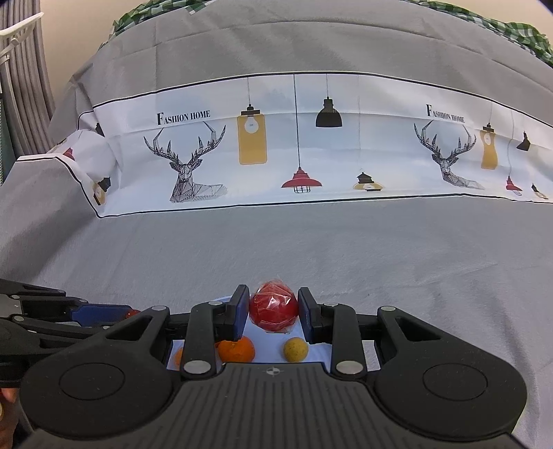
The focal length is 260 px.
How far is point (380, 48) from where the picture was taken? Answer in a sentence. The camera is 41.7 centimetres from point (380, 48).
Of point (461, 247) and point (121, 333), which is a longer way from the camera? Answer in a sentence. Point (461, 247) is deeper.
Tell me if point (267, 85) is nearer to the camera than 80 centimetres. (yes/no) Yes
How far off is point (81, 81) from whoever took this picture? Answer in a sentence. I'd say 46.1 centimetres.
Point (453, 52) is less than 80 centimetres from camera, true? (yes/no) Yes
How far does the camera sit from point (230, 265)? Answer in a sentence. Its depth is about 36.6 centimetres.
